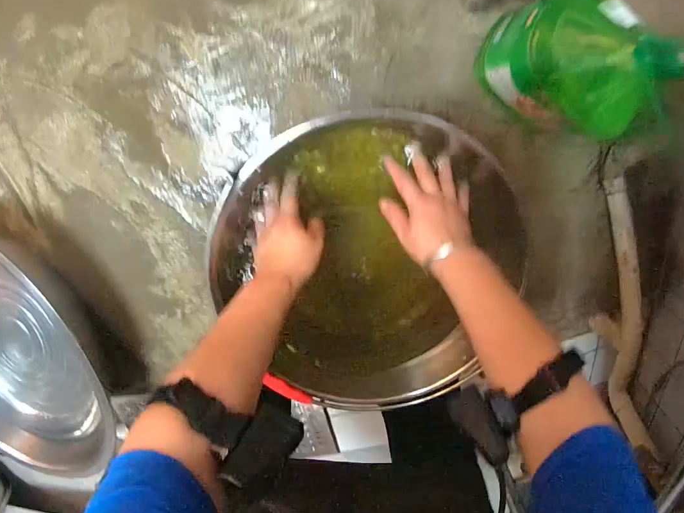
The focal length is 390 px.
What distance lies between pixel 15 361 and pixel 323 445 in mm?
856

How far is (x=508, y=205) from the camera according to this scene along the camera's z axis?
39.8cm

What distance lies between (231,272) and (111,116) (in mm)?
451

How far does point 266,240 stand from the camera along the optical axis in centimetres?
40.4

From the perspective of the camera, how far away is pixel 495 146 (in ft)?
2.328

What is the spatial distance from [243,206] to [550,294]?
79.0cm

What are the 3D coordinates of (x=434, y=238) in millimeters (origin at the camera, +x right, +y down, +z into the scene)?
(93, -18, 388)

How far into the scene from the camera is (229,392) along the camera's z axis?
255mm

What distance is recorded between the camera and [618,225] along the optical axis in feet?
2.209

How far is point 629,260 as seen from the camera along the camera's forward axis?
675mm

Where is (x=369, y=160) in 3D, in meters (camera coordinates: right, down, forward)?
(0.035, -0.124, 0.499)

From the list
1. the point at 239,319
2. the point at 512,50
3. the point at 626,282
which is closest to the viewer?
the point at 239,319

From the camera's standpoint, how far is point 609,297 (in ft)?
2.614

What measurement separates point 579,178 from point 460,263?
540 millimetres

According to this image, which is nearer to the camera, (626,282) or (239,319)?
(239,319)

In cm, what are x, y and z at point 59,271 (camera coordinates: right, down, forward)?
(-64.0, 2.8, 72.6)

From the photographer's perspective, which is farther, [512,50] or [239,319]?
[512,50]

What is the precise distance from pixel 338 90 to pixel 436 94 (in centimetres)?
17.2

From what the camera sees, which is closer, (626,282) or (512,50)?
(512,50)

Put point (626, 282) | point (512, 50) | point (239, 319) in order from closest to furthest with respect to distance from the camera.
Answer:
point (239, 319) → point (512, 50) → point (626, 282)

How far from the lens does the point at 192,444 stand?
0.711 feet

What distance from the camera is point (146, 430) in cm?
21.5

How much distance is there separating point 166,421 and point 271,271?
0.575 ft
